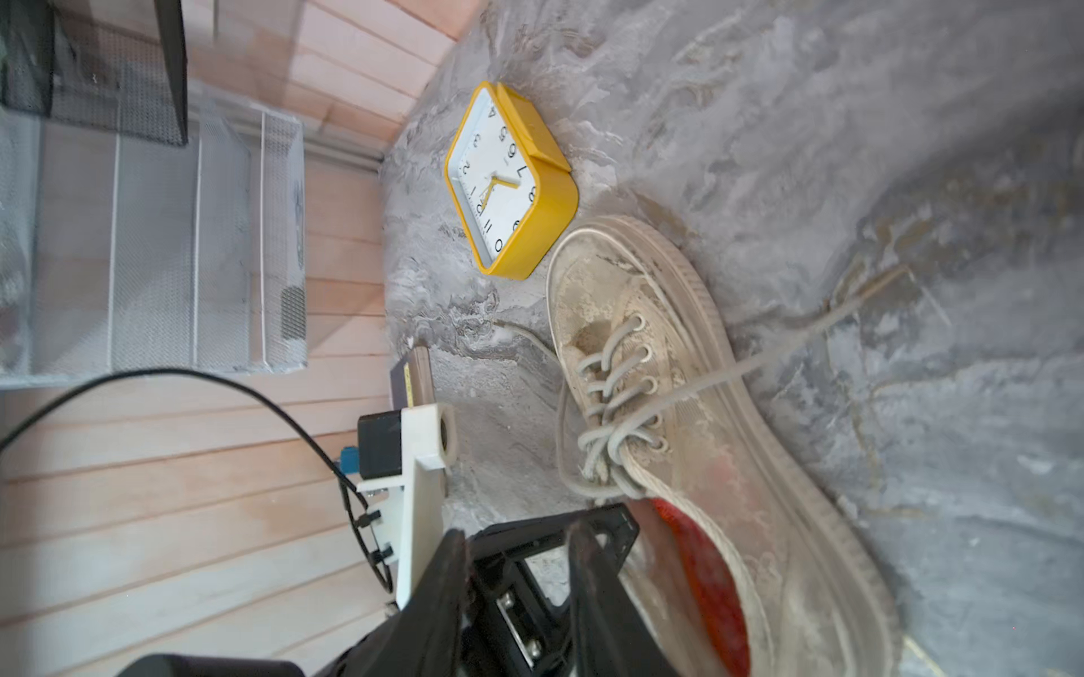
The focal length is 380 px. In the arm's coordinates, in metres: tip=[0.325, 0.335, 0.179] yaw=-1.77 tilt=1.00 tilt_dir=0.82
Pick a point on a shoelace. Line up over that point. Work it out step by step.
Shoelace: pixel (611, 483)
Where the gripper would land: (756, 451)
Error right in the picture ≈ -0.047 m
Error up in the picture ≈ -0.019 m
Picture right, in the arm's axes = (cos(yaw), sin(yaw)) = (cos(-1.77), sin(-1.77)) = (-0.198, -0.980)
Picture up, in the arm's axes = (-sin(yaw), cos(yaw)) = (0.980, -0.198)
Move = error right × picture right + error up × picture up = -0.047 × (-0.198, -0.980) + (-0.019) × (0.980, -0.198) = (-0.009, 0.050) m
New position = tip + move = (0.325, 0.335) + (-0.009, 0.050) = (0.316, 0.385) m
Distance to move = √((-0.009)² + 0.050²) = 0.051 m
Lined up before moving (within 0.02 m)? 0.051 ≥ 0.02, so no
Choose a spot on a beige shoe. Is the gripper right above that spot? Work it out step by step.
Beige shoe: pixel (679, 440)
Where the gripper would land: (756, 451)
Error right in the picture ≈ -0.025 m
Error up in the picture ≈ 0.002 m
Picture right, in the arm's axes = (cos(yaw), sin(yaw)) = (cos(-1.77), sin(-1.77)) = (-0.198, -0.980)
Picture up, in the arm's axes = (-sin(yaw), cos(yaw)) = (0.980, -0.198)
Move = error right × picture right + error up × picture up = -0.025 × (-0.198, -0.980) + 0.002 × (0.980, -0.198) = (0.007, 0.024) m
New position = tip + move = (0.325, 0.335) + (0.007, 0.024) = (0.332, 0.359) m
Distance to move = √(0.007² + 0.024²) = 0.025 m
Lined up (within 0.02 m)? 0.025 ≥ 0.02, so no
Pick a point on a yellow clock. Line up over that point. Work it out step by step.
Yellow clock: pixel (506, 167)
Where the gripper would land: (756, 451)
Error right in the picture ≈ -0.196 m
Error up in the picture ≈ 0.184 m
Picture right, in the arm's axes = (cos(yaw), sin(yaw)) = (cos(-1.77), sin(-1.77)) = (-0.198, -0.980)
Picture up, in the arm's axes = (-sin(yaw), cos(yaw)) = (0.980, -0.198)
Move = error right × picture right + error up × picture up = -0.196 × (-0.198, -0.980) + 0.184 × (0.980, -0.198) = (0.219, 0.156) m
New position = tip + move = (0.325, 0.335) + (0.219, 0.156) = (0.544, 0.491) m
Distance to move = √(0.219² + 0.156²) = 0.269 m
Lined up before moving (within 0.02 m)? 0.269 ≥ 0.02, so no
